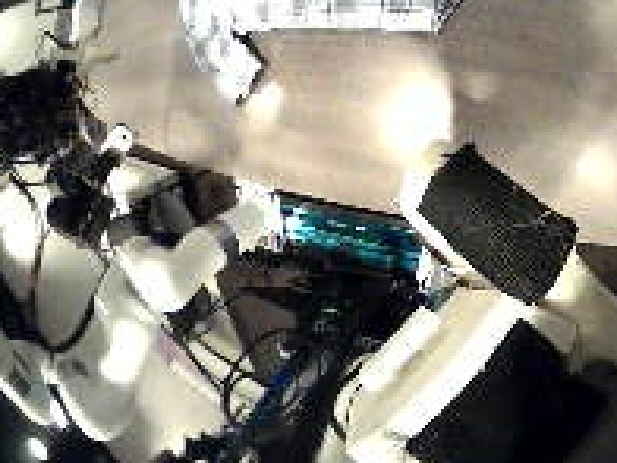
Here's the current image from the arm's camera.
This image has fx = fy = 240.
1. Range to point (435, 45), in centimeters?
18.7 cm.
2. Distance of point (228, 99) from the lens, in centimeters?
36.4 cm.
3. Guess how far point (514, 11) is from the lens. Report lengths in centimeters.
11.7 cm.
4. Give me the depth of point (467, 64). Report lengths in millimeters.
179 mm.
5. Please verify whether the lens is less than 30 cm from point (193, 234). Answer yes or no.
No.
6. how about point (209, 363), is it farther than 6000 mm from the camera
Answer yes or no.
No.
